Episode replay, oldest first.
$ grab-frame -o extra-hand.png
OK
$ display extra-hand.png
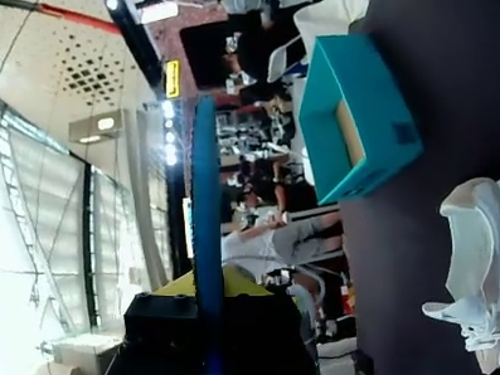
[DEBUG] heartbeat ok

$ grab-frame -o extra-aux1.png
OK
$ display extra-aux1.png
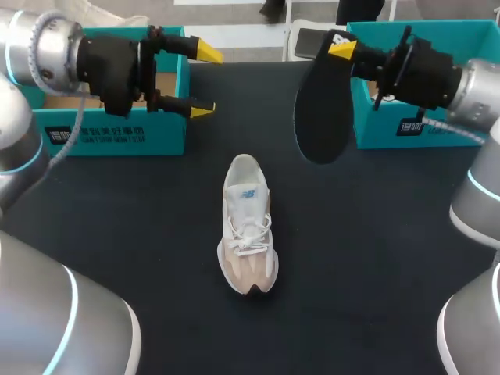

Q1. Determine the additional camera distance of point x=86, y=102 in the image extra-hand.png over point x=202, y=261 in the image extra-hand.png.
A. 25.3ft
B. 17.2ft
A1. B. 17.2ft

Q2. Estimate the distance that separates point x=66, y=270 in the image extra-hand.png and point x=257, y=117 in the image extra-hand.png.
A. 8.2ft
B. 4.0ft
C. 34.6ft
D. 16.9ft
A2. D. 16.9ft

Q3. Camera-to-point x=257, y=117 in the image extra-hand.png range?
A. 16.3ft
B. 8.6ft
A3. A. 16.3ft

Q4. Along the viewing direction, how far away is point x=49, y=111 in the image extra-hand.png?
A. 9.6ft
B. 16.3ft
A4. B. 16.3ft

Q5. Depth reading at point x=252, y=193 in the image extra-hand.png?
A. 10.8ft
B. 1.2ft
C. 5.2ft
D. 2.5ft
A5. A. 10.8ft

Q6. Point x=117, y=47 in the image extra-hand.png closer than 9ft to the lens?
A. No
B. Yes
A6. A. No

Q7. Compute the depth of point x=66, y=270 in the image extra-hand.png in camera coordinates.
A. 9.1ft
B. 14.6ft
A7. B. 14.6ft

